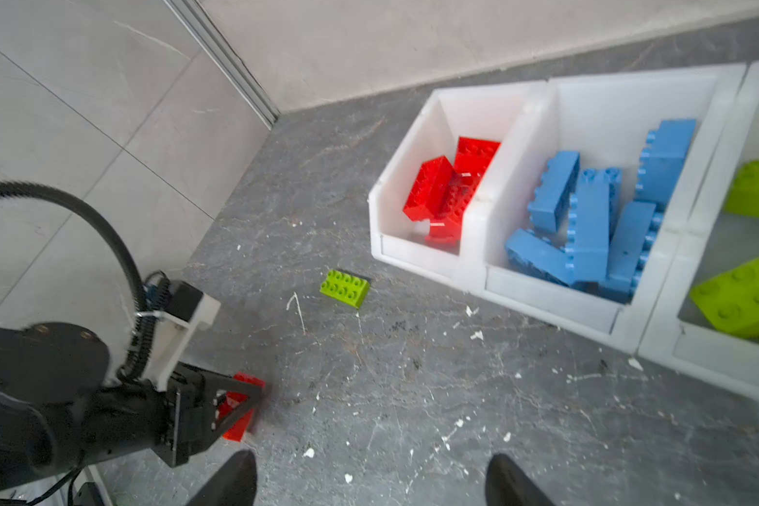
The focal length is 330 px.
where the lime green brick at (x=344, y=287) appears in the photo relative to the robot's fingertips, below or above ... above
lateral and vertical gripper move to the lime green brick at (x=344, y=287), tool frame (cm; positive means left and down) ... [+2.9, +9.6]
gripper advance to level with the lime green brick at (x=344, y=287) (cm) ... 28.5
